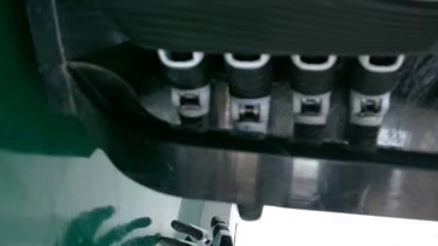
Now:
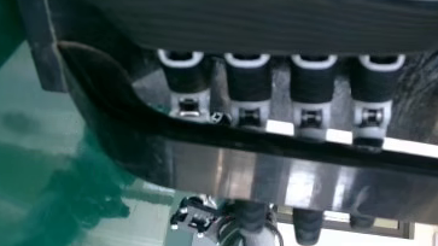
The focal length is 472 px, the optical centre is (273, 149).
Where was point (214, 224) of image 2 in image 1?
out of view
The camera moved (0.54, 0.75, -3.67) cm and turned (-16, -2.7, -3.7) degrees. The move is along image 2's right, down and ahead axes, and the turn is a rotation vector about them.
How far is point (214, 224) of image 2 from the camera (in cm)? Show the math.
Match in image 1: out of view, so can't triangulate
Estimated depth ≈ 39.0 cm
